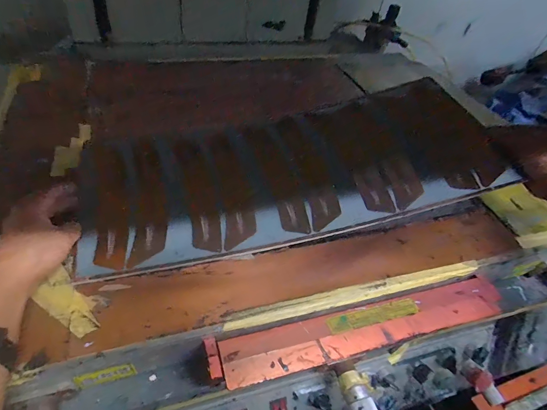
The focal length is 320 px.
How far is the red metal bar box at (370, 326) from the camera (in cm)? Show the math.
Edge pixels: (219, 368), (499, 298)
True span ≈ 35.0 cm
Span in the image = √((499 − 219)² + (368 − 298)²) = 289 px
Depth = focal length × true span / span in the image = 320 × 35.0 / 289 = 38.8 cm
